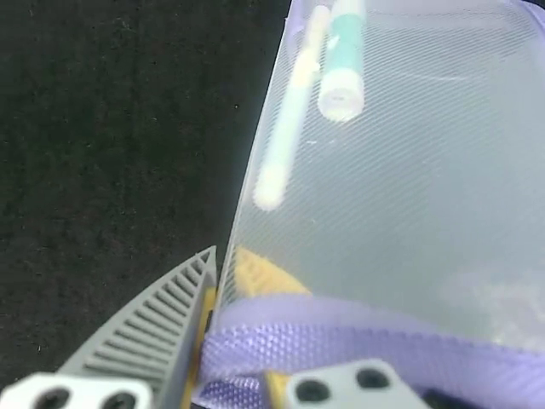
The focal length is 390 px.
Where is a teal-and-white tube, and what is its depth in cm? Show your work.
Position in the image: (341, 100)
Opposite edges: (326, 60), (363, 61)
Apparent size = √((363 − 326)² + (61 − 60)²) = 37 px
Physical size ≈ 1.7 cm
Depth = focal length × physical size / apparent size = 390 × 1.7 / 37 = 17.9 cm
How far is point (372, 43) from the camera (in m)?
0.184
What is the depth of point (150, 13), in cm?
22.3
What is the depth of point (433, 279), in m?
0.176
